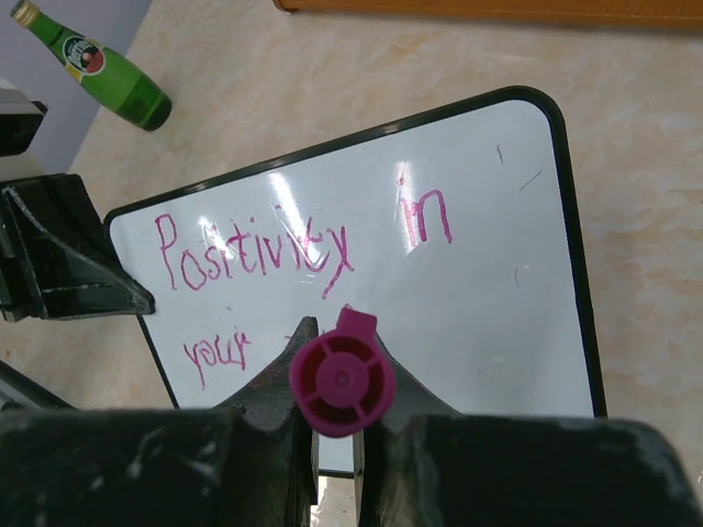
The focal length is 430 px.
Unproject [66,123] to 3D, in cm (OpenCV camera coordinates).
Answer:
(-48.2, -24.3, 71.9)

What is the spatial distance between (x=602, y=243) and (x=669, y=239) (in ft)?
0.12

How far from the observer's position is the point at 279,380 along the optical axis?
3.52 inches

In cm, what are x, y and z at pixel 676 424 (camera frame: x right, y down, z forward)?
(17.7, 8.6, 23.2)

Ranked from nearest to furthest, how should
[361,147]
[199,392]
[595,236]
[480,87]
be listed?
[361,147] → [595,236] → [199,392] → [480,87]

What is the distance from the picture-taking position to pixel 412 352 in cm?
23.4

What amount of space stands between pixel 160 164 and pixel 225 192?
1.219 feet

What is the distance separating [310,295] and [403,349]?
62 millimetres

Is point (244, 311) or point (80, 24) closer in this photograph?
point (244, 311)

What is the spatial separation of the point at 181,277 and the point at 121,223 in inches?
2.41

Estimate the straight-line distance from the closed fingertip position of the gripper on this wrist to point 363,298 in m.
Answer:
0.09

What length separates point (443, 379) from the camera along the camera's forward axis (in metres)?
0.23

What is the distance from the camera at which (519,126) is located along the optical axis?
182mm

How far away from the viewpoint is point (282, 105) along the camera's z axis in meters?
0.49

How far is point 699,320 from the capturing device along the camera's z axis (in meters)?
0.24

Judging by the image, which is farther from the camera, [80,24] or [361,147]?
[80,24]

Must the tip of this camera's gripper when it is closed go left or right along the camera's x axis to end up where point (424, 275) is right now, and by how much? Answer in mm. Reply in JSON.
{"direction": "right", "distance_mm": 41}

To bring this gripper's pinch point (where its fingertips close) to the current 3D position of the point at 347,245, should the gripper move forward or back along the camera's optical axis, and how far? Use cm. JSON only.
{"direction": "forward", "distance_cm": 8.2}

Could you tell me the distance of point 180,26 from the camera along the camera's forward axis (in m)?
0.68

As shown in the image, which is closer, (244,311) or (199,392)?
(244,311)

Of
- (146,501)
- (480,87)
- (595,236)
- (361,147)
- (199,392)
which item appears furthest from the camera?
(480,87)

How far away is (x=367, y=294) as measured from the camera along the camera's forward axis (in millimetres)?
235

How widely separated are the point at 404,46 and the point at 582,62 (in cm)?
17.1

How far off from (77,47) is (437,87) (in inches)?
16.79

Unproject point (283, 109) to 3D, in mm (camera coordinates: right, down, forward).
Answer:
(-76, -178, 485)

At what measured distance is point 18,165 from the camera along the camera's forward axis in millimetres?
316

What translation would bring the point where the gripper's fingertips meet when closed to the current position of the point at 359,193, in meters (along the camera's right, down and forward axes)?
(0.008, -0.058, 0.071)
